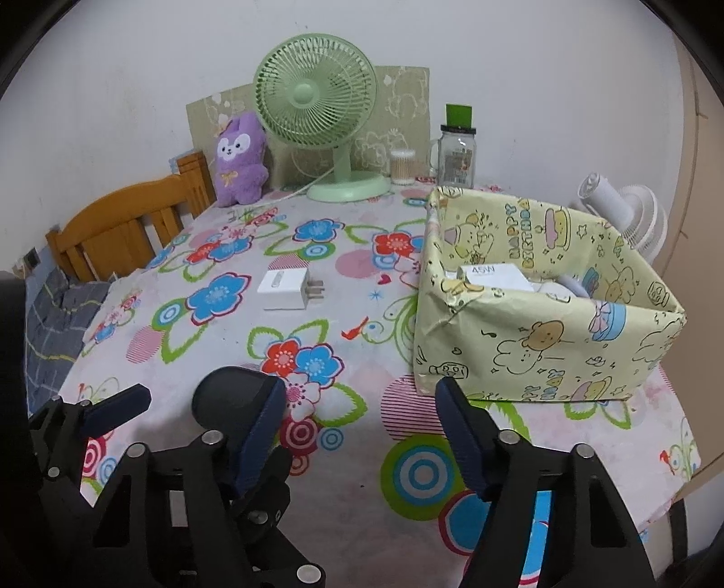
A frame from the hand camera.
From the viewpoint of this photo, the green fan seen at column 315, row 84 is 12.5 in away.
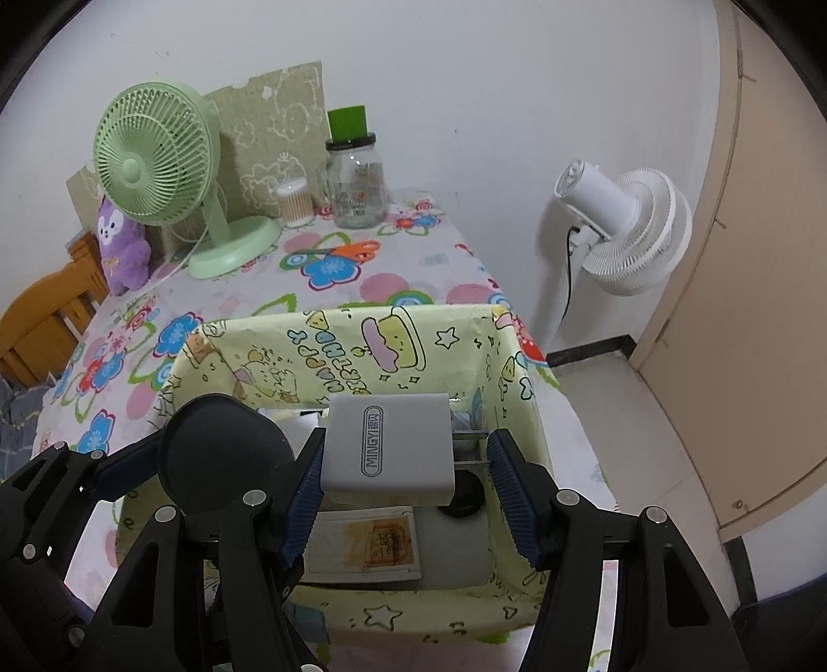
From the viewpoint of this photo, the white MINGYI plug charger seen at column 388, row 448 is 4.1 in away.
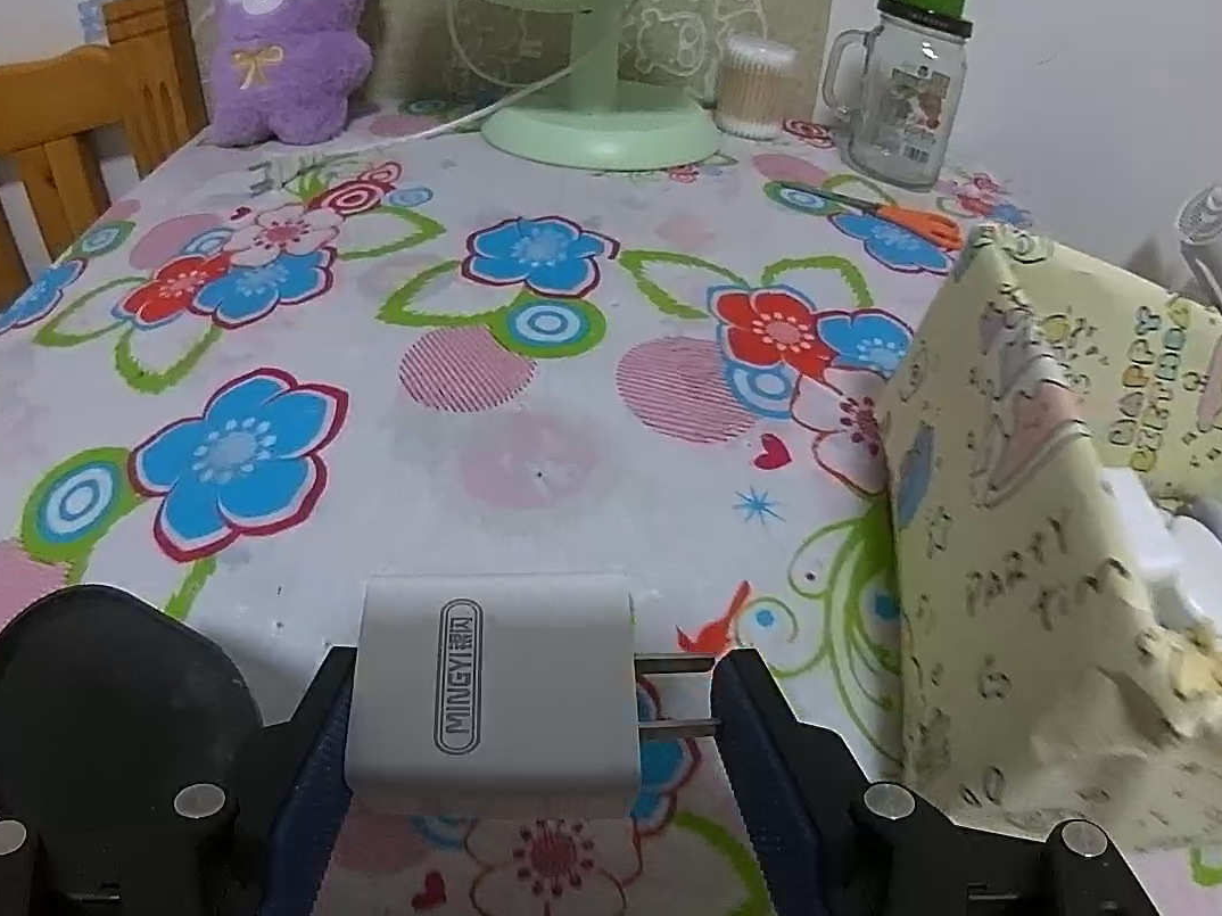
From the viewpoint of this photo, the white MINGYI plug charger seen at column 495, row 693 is 4.1 in away.
